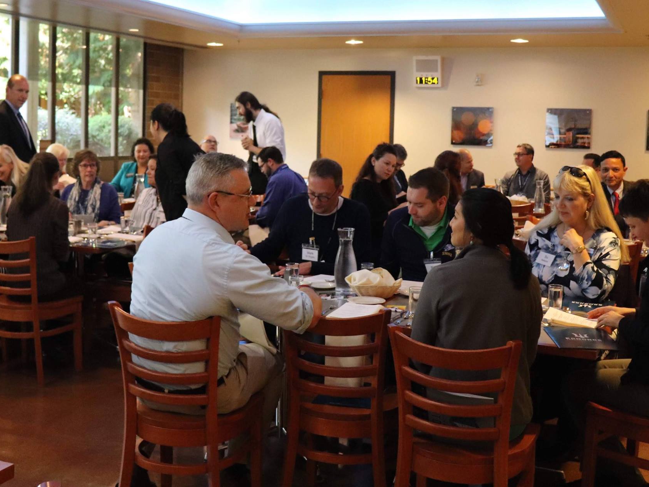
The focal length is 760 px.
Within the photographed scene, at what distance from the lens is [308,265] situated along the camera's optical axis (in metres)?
4.13

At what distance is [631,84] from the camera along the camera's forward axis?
9631 millimetres

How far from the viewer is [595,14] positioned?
8.58 m

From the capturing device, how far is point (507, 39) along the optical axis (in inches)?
359

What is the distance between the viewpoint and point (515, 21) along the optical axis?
28.1 feet

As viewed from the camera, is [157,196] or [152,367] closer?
[152,367]

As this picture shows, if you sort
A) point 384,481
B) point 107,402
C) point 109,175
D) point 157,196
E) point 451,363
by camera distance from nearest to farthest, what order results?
point 451,363
point 384,481
point 107,402
point 157,196
point 109,175

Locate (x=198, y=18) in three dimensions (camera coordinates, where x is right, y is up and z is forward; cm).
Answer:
(-150, 268, 899)

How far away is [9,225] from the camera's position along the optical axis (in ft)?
15.9

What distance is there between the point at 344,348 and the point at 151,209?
12.3 feet

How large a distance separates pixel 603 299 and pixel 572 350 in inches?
34.8

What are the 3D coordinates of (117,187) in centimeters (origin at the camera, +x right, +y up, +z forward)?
(-227, 62, 828)

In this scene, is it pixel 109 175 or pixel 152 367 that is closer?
pixel 152 367

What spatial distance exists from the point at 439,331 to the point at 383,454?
25.4 inches

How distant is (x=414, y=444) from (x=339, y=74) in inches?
348

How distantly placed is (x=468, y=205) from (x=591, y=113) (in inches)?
313

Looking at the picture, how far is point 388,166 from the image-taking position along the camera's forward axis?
234 inches

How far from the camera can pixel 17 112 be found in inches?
302

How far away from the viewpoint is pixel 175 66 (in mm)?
11925

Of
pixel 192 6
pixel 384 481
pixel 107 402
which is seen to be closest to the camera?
pixel 384 481

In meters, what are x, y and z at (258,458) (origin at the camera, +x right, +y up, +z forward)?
(-0.26, -0.86, 3.02)

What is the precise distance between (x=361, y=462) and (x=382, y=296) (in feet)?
2.71

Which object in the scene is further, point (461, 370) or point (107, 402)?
point (107, 402)
